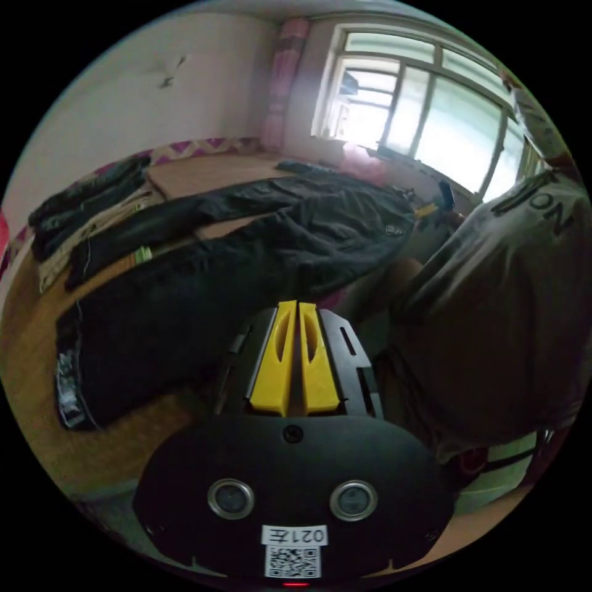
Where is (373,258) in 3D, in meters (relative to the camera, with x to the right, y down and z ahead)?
(0.156, -0.090, 0.343)

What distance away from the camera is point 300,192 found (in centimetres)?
54.2

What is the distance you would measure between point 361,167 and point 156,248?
149.9 centimetres

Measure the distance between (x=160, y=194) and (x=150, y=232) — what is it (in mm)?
419

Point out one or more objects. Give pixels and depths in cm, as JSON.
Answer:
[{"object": "black pants", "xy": [203, 272], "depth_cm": 21.1}, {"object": "woven mat", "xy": [185, 176], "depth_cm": 63.7}]

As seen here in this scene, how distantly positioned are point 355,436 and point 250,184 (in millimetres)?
704

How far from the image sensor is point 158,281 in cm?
17.5

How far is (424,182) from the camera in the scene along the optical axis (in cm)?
111.4

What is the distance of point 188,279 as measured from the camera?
7.67 inches

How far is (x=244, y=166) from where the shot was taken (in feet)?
2.894

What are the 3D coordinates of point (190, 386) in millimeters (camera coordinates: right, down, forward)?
(-103, 81, 136)

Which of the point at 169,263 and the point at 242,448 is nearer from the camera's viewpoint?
the point at 242,448

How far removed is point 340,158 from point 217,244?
1.944 meters

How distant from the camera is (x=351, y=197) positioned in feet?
1.703

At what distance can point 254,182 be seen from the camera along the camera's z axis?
0.566m

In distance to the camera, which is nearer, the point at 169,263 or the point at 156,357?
the point at 156,357

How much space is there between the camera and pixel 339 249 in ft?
1.097

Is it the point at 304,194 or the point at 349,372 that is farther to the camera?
the point at 304,194
